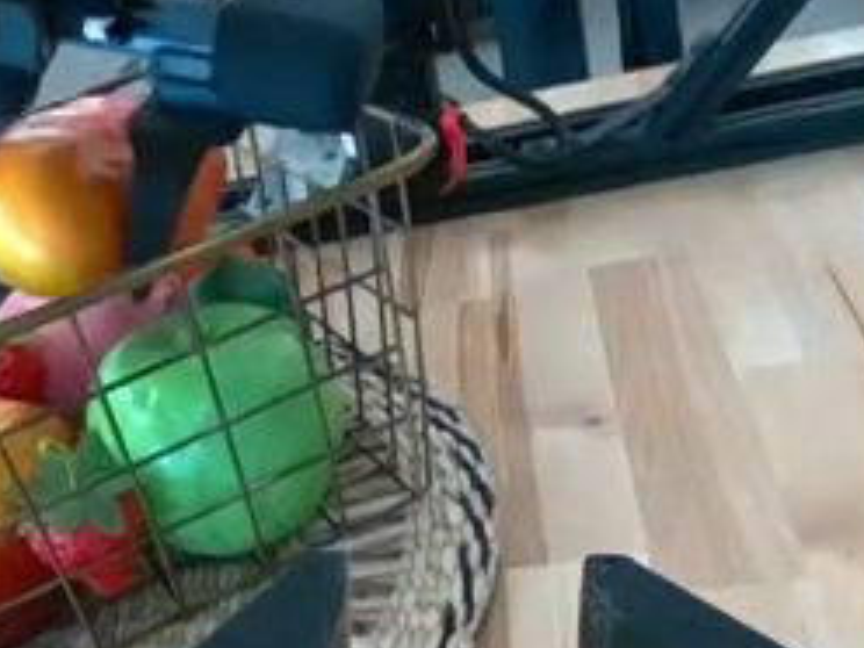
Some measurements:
Scanning the photo from its right edge to its left, does the centre come after or before the apple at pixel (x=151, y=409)?
Before
If the apple were shoved to the left across the picture, would it head toward the edge or the middle?
The edge
